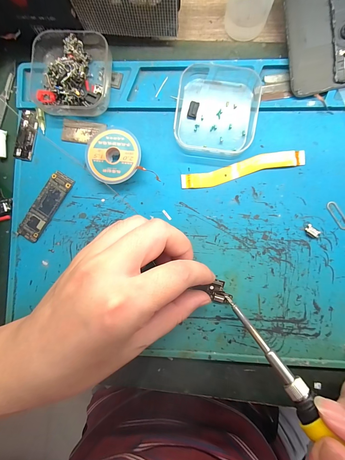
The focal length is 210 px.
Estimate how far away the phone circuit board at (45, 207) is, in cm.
18.4
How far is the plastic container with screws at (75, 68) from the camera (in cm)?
17.5
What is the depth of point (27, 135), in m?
0.185
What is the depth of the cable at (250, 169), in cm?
17.6
